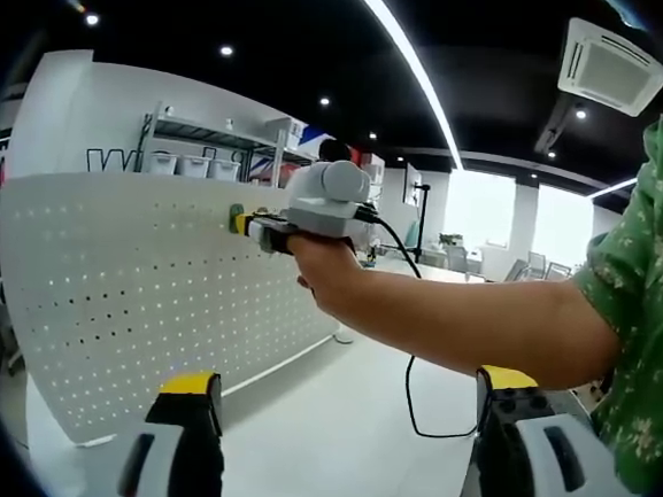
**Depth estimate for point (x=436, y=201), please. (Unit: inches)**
211in.

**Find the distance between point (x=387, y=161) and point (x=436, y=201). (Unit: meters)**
1.55m.

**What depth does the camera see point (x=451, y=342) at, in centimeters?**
16cm.

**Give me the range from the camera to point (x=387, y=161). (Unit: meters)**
5.68m.

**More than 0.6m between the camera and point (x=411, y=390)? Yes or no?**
No.

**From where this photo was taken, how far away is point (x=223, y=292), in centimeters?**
35cm.

